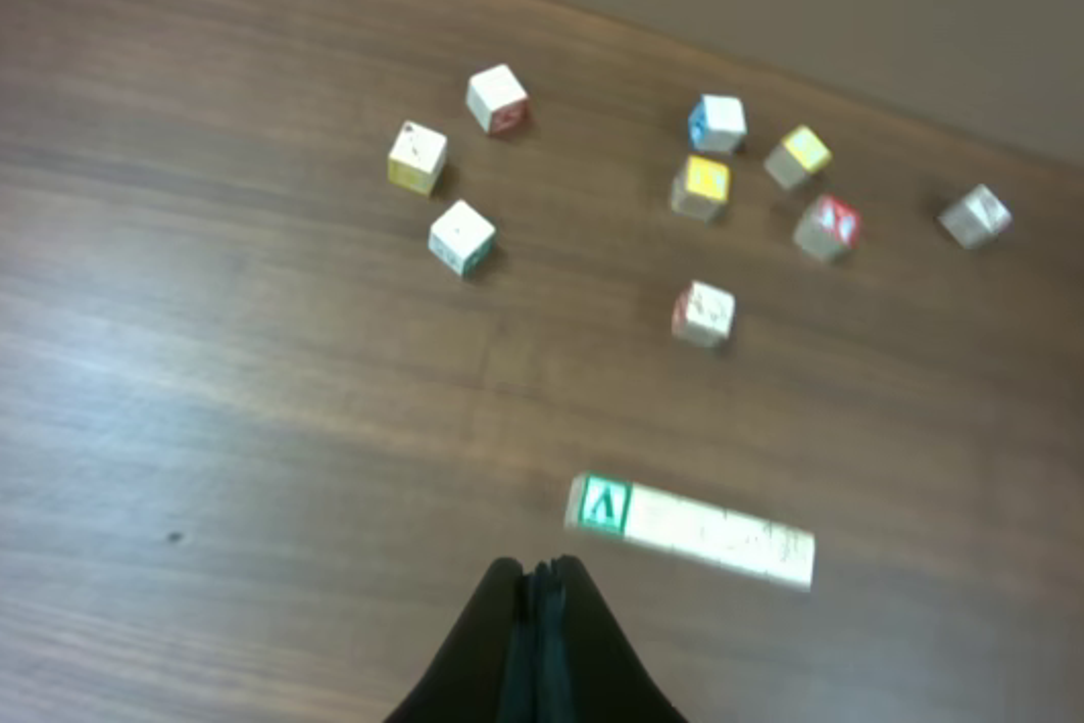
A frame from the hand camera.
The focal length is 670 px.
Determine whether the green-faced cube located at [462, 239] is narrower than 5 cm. yes
